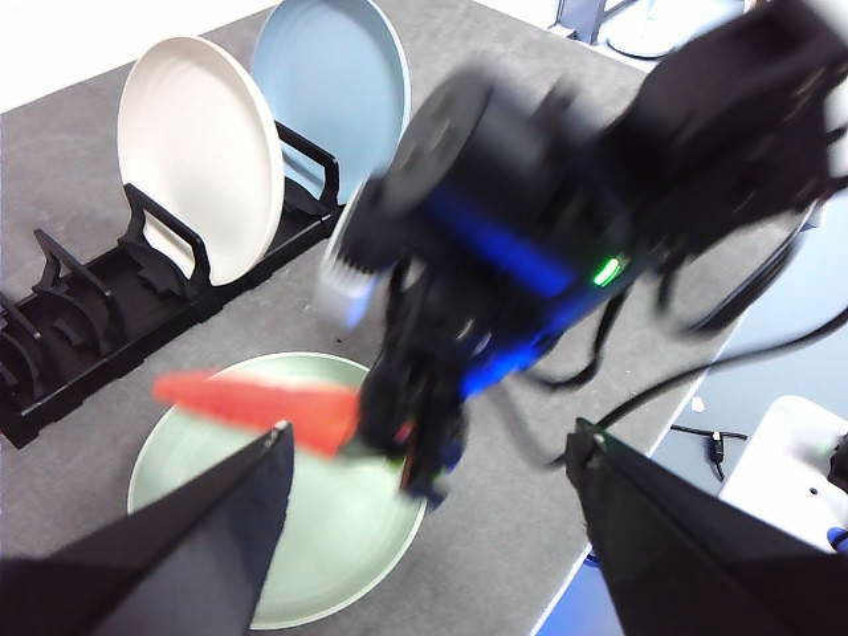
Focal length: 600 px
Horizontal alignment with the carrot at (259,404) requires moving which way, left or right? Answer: left
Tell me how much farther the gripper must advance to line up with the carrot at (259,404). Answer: roughly 147 millimeters
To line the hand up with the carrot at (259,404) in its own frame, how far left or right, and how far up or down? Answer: left by 86 millimeters; down by 71 millimeters
